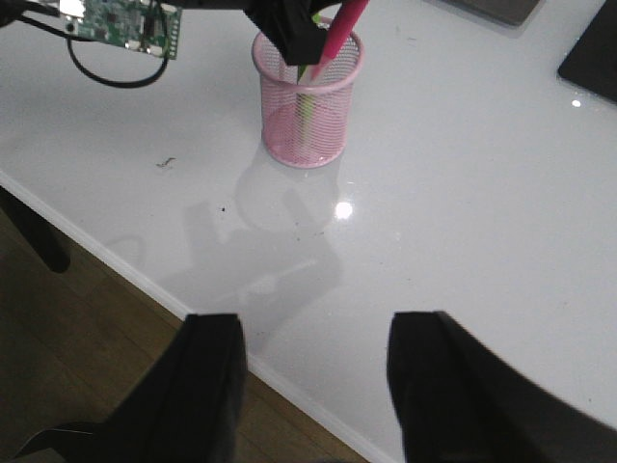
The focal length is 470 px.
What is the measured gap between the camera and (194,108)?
47.4cm

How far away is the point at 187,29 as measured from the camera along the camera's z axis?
0.54m

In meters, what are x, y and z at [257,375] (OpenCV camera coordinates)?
(-0.034, 0.111, 0.342)

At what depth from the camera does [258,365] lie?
0.34 metres

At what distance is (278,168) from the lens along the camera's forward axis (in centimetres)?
43.9

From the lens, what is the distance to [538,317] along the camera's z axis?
0.37 m

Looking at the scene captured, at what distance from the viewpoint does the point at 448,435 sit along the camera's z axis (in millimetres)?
78

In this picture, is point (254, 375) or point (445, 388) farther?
point (254, 375)

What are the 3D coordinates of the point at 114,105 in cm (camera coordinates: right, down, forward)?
(-18.9, -11.3, 47.2)

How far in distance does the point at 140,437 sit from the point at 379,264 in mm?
329

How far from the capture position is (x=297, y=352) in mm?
350

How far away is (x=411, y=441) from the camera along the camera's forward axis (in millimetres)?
93

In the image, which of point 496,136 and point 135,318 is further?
point 135,318

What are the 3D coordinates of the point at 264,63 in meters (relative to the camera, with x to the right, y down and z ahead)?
(-0.033, -0.127, 0.385)

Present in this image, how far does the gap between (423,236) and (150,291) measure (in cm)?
22.8

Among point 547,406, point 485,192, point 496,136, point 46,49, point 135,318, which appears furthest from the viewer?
point 135,318

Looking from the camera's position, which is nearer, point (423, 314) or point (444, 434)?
point (444, 434)

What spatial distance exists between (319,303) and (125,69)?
324 mm

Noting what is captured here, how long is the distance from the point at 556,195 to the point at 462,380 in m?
0.40

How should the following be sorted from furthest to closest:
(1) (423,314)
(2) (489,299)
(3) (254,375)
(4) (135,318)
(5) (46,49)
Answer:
(4) (135,318)
(5) (46,49)
(2) (489,299)
(3) (254,375)
(1) (423,314)

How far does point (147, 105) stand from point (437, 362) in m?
0.44

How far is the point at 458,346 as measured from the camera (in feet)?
0.31

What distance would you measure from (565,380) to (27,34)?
611mm
